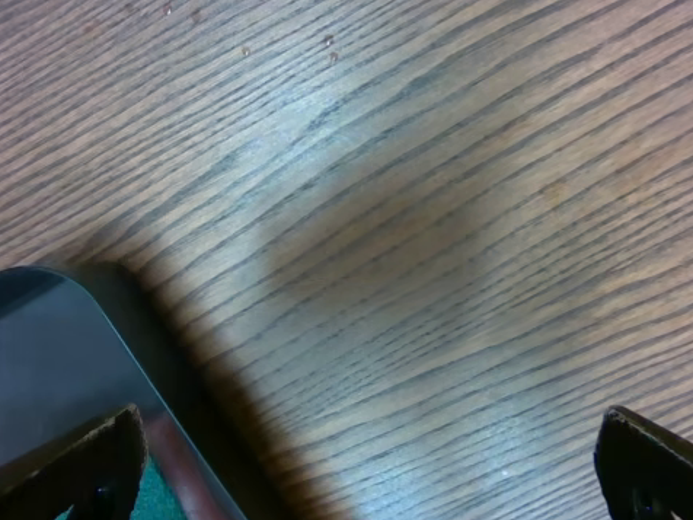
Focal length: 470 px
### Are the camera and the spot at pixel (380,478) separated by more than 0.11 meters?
yes

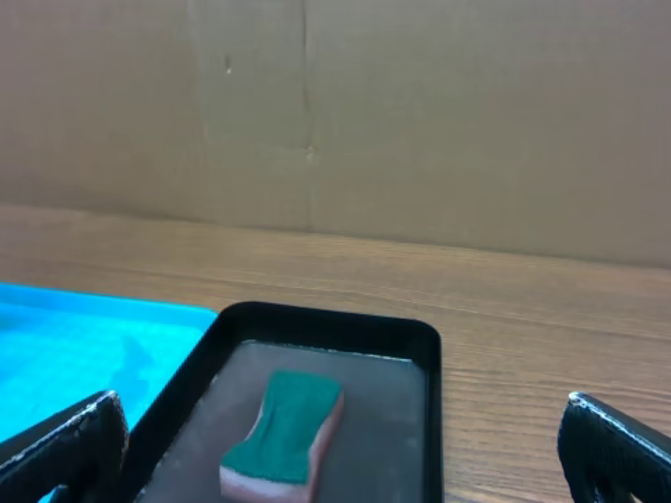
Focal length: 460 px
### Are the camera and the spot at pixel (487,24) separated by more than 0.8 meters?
no

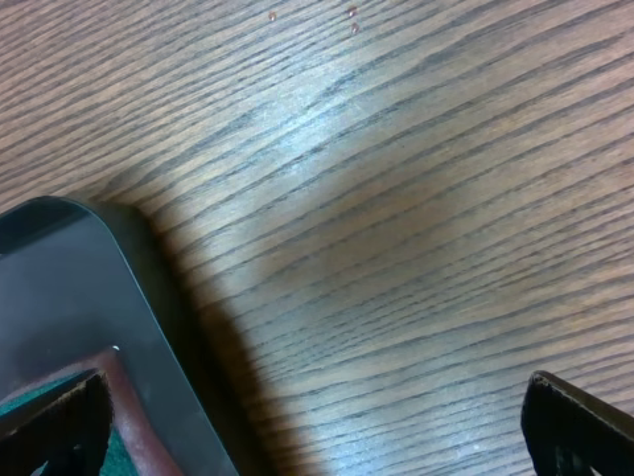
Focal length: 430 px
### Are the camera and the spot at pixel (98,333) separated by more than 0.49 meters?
no

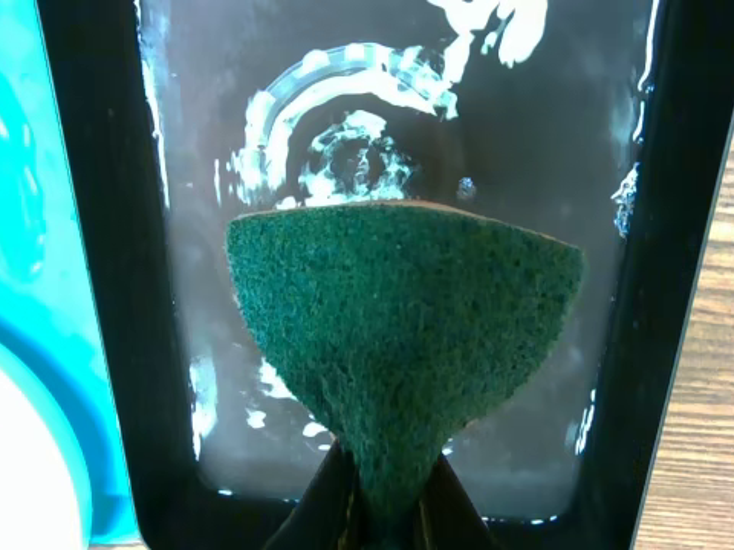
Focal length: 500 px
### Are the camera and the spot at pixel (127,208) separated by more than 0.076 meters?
yes

